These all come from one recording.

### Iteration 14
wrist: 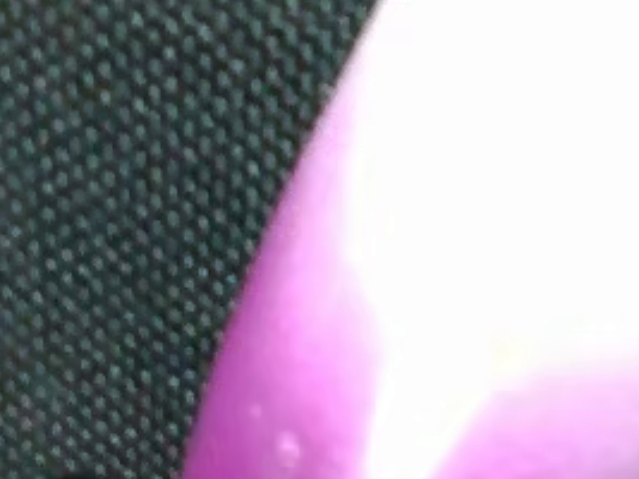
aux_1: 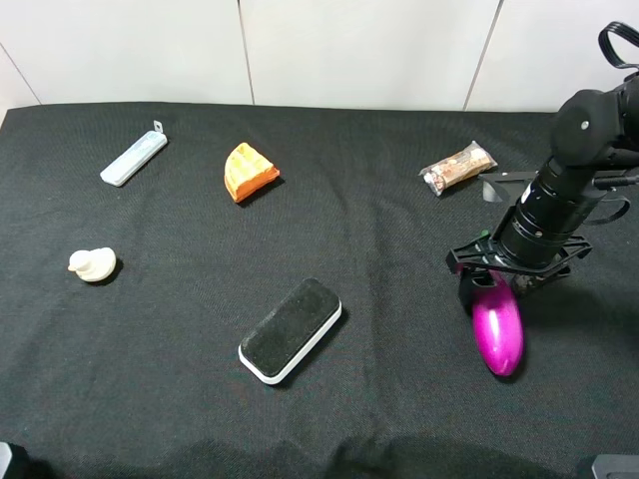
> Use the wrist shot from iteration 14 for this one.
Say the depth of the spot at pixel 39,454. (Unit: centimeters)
around 14.2 cm
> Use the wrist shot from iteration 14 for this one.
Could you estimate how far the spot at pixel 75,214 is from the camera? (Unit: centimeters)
around 12.8 cm

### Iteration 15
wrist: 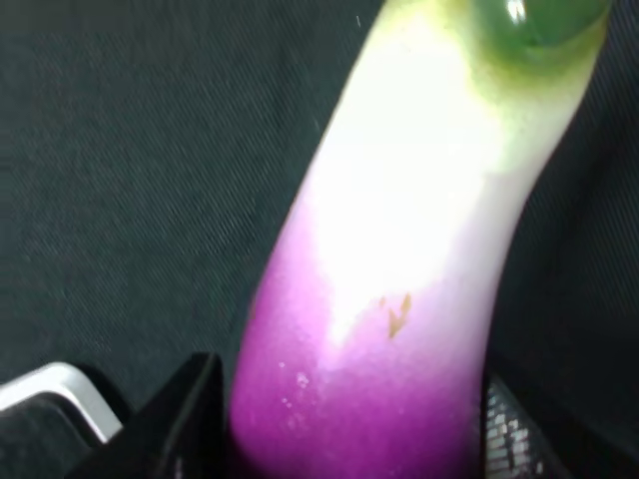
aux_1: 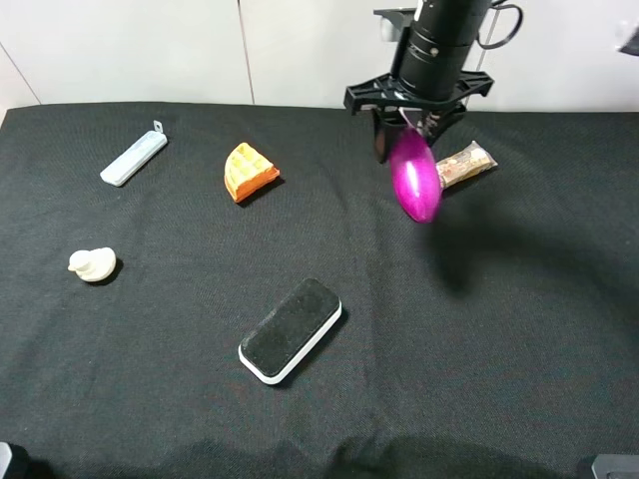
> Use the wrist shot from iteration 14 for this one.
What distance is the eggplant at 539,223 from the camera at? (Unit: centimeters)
around 8.6 cm
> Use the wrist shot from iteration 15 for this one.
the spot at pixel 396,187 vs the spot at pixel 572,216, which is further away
the spot at pixel 572,216
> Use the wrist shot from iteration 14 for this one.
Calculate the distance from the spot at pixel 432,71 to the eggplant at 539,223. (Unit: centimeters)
around 1.1 cm
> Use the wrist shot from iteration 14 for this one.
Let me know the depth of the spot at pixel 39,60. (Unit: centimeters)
around 12.2 cm
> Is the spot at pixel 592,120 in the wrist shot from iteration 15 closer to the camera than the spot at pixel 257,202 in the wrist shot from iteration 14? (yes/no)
no
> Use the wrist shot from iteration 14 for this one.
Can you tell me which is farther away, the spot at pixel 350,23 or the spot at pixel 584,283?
the spot at pixel 350,23
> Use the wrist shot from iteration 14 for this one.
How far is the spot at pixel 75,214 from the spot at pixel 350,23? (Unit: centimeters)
around 3.0 cm
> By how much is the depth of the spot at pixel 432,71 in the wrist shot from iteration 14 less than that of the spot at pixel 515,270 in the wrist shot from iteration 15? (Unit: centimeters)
15.5 cm
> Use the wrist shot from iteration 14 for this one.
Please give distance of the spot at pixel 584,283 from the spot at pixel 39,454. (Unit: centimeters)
around 7.2 cm
